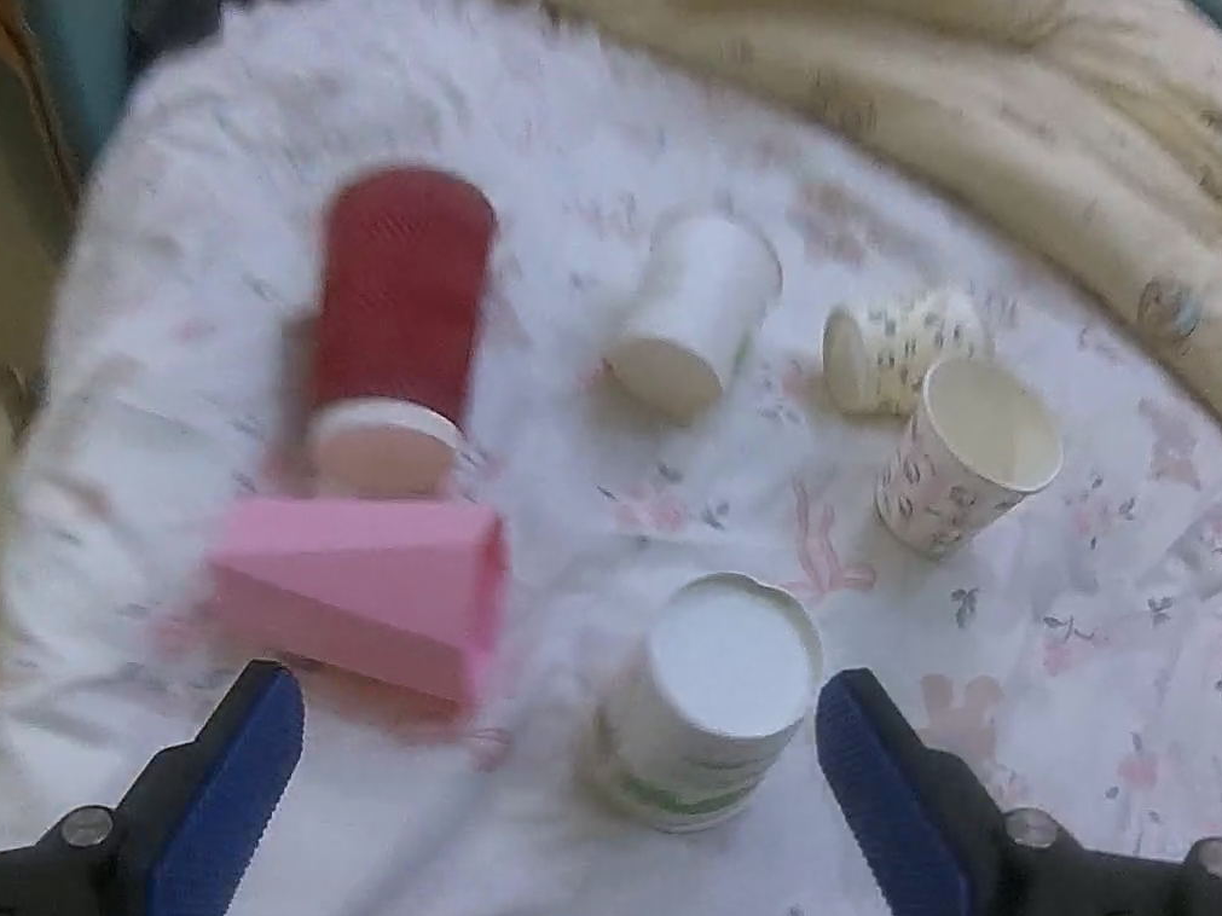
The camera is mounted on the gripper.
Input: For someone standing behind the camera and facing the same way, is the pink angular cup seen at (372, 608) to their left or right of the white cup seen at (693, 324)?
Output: left
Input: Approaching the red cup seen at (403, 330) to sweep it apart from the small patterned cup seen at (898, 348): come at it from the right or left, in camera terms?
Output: right
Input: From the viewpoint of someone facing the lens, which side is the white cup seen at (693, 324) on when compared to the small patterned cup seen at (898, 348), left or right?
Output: right
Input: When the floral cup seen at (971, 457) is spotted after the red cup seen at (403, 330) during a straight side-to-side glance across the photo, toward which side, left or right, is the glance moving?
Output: right
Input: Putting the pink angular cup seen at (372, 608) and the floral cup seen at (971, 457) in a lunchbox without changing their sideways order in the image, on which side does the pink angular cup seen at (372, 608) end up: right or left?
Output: left
